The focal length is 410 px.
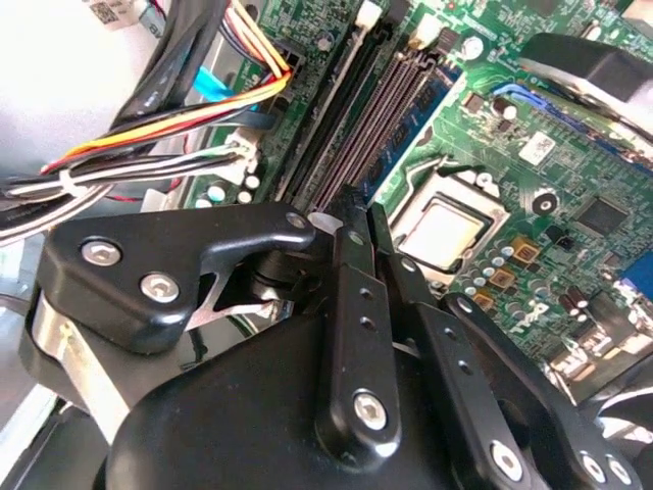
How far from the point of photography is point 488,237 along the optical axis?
0.201 meters

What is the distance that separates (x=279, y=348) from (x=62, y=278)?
0.041 metres

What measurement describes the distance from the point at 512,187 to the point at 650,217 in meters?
0.075

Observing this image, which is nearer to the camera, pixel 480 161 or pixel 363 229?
pixel 363 229

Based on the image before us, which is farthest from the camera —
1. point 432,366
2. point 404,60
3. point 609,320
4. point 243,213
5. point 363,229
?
point 609,320

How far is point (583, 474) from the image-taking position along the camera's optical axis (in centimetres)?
7.6

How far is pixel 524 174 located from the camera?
0.189 metres

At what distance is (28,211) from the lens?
136 millimetres

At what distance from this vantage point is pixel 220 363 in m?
0.070

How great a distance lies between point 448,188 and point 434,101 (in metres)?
0.049

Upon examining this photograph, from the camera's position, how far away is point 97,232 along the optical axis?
8.0cm

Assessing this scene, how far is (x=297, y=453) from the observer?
0.202 feet

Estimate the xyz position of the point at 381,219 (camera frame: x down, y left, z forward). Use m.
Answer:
(-0.008, -0.021, 0.155)

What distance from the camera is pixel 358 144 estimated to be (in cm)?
17.7

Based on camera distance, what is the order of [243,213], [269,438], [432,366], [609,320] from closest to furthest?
[269,438], [432,366], [243,213], [609,320]

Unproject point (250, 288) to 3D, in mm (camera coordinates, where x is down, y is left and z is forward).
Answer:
(13, 21, 116)

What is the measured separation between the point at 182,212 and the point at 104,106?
0.422 ft

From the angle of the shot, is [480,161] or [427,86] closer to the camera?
[427,86]

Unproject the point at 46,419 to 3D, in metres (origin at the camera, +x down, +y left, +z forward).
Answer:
(0.082, 0.129, 0.184)

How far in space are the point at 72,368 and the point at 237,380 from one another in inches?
1.32

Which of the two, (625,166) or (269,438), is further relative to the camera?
(625,166)

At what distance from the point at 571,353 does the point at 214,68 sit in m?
0.257

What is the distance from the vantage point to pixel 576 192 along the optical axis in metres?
0.193
